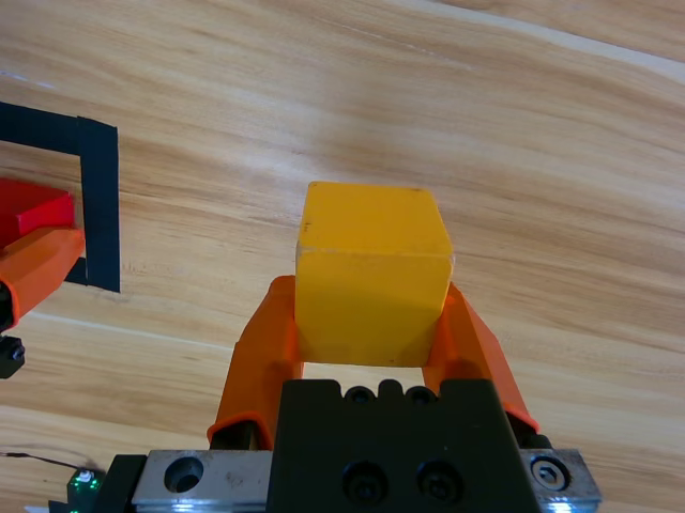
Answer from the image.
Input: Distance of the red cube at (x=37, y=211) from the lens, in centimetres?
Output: Approximately 20.2 centimetres
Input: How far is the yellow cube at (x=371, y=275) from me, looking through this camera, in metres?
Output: Approximately 0.112 metres
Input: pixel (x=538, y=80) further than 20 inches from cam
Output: No
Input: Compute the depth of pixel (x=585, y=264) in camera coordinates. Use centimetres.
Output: Approximately 24.8 centimetres
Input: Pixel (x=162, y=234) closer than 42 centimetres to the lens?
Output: Yes
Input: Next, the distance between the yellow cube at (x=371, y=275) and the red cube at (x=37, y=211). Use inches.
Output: Approximately 7.2 inches
